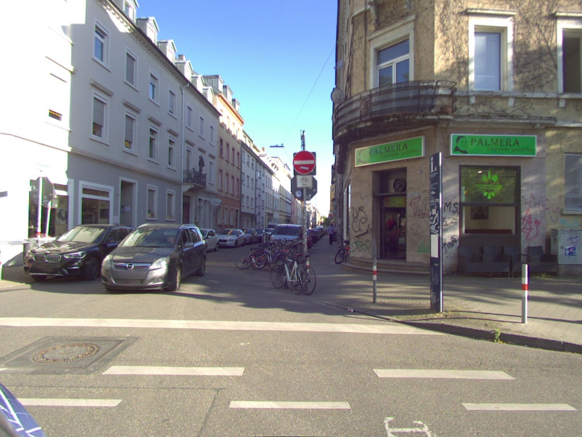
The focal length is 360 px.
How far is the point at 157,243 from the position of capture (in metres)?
10.6

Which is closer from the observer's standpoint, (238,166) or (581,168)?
(581,168)

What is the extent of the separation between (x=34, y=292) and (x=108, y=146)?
1061 cm

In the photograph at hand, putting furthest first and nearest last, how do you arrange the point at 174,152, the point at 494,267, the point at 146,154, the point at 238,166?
the point at 238,166 > the point at 174,152 > the point at 146,154 > the point at 494,267

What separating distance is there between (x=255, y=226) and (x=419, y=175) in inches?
1680

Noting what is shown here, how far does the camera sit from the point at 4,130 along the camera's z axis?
40.5ft

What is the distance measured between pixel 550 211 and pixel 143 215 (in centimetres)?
1958

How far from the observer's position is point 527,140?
10.4 metres

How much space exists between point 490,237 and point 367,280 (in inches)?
147

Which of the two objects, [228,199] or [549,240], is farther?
[228,199]

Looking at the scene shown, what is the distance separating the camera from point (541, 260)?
9.98 meters

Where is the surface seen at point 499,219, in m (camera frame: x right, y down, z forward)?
(6.88, 0.04, 11.99)

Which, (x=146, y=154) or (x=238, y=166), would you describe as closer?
(x=146, y=154)

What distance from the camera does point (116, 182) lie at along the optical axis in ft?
61.2

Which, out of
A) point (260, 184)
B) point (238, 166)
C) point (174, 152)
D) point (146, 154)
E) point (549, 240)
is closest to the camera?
point (549, 240)

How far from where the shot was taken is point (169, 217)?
25072mm

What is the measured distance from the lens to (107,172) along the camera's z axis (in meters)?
17.9

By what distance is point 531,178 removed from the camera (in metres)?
10.5

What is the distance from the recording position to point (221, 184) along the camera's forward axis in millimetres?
36885

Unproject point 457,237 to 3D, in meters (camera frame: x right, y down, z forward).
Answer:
(4.79, 0.54, 10.42)

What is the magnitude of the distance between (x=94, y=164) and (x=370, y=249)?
13092 mm

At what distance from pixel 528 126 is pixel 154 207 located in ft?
65.5

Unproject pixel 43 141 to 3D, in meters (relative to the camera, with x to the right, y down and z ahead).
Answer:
(-9.34, -2.83, 13.68)
